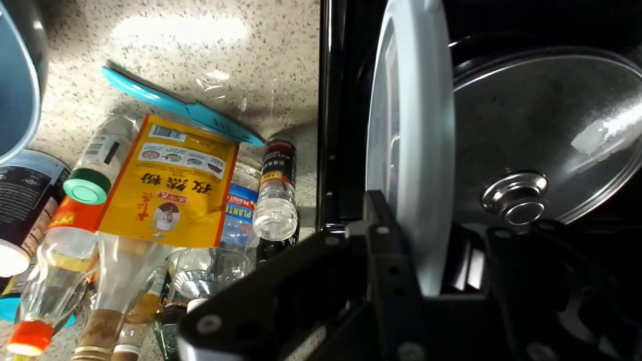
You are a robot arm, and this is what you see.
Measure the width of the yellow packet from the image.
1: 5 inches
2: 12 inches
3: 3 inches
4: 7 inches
1
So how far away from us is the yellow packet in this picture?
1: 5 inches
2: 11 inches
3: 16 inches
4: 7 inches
3
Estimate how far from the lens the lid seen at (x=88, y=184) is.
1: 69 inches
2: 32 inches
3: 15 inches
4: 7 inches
3
